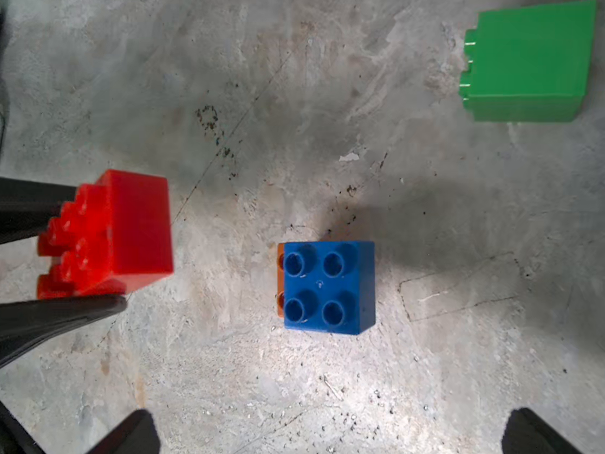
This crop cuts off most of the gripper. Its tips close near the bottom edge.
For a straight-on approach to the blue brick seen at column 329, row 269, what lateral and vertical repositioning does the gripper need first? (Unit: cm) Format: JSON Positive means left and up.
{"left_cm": -0.2, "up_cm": 1.0}
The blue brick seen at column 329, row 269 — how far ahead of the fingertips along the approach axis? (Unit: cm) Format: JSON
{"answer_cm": 5.5}
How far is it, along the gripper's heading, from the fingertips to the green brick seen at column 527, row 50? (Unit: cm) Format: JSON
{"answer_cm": 8.8}
